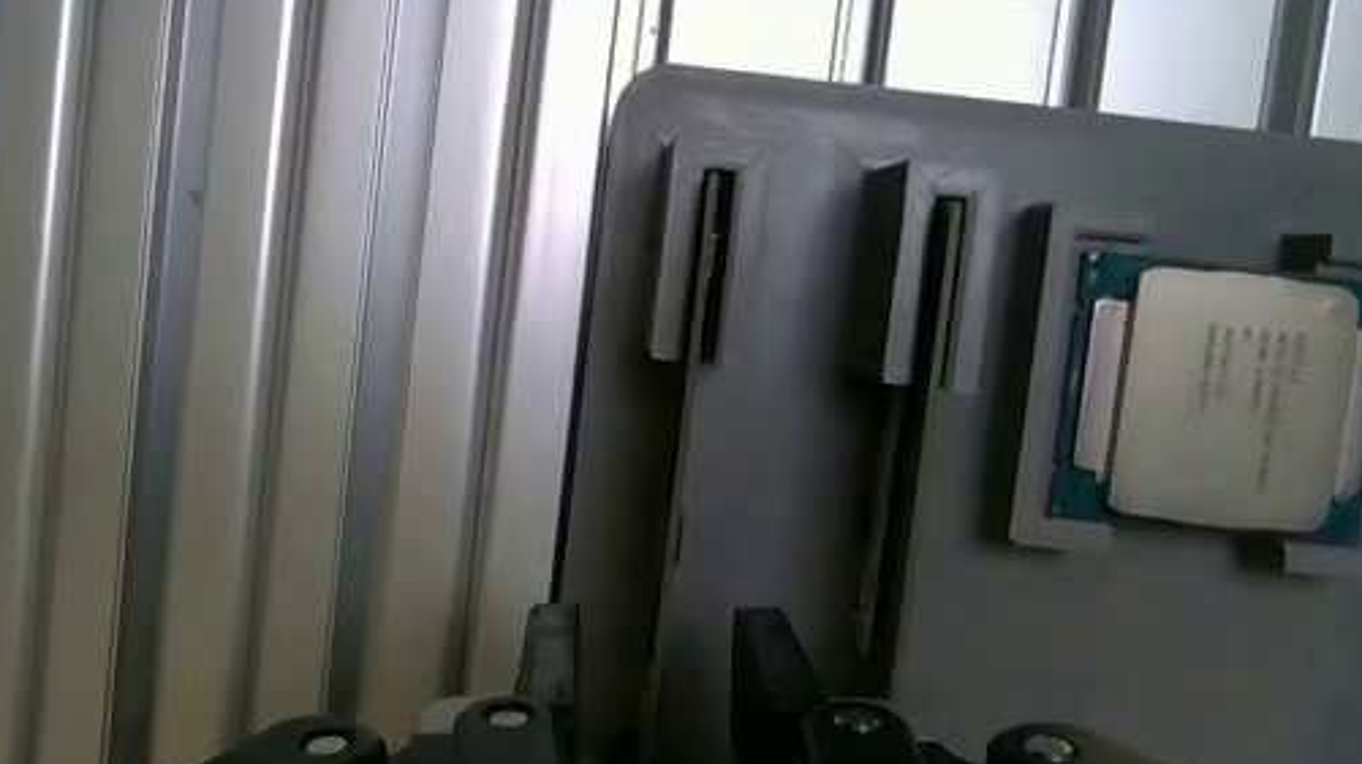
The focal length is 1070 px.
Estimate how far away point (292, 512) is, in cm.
19.7
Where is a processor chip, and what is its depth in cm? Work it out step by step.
Position in the image: (1241, 360)
Edge pixels: (1216, 525), (1252, 274)
Apparent size = sqrt((1252 - 1216)**2 + (525 - 274)**2) = 254 px
Actual size ~ 4.2 cm
Depth = focal length * actual size / apparent size = 1070 * 4.2 / 254 = 17.7 cm
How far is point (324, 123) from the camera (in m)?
0.194
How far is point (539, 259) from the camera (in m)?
0.194
